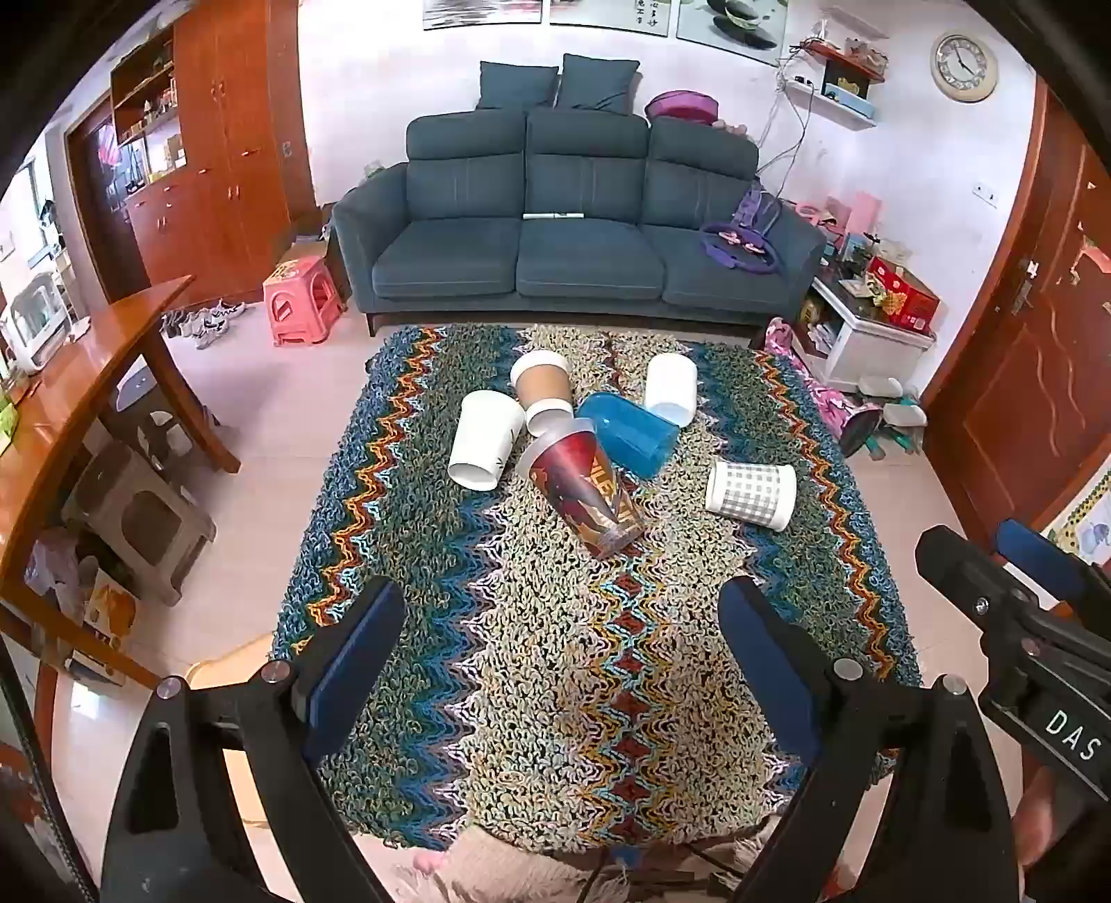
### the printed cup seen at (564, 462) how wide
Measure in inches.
Looks like 2.5 in.

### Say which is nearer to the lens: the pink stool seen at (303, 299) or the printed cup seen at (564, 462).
I'd say the printed cup.

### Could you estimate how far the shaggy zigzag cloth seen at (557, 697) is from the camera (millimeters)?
It's roughly 306 mm from the lens.

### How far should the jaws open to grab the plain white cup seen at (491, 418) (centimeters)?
5.8 cm

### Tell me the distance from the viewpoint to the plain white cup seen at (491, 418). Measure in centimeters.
Depth: 42.1 cm.

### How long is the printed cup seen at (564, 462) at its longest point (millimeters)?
122 mm end to end.

